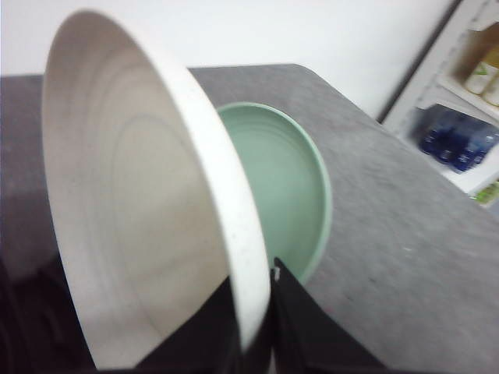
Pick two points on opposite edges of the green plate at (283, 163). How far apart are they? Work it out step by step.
Real size ≈ 16.1 cm
Edges: (260, 104), (314, 268)
Apparent size = √((314 − 260)² + (268 − 104)²) = 173 px
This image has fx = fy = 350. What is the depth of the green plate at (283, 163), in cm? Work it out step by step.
Distance = focal length × real size ÷ apparent size = 350 × 16.1 ÷ 173 = 32.6 cm
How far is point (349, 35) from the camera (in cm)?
93.6
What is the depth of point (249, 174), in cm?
36.6
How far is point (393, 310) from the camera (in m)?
0.450
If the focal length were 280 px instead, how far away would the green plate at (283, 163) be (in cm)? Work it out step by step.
Distance = focal length × real size ÷ apparent size = 280 × 16.1 ÷ 173 = 26.1 cm
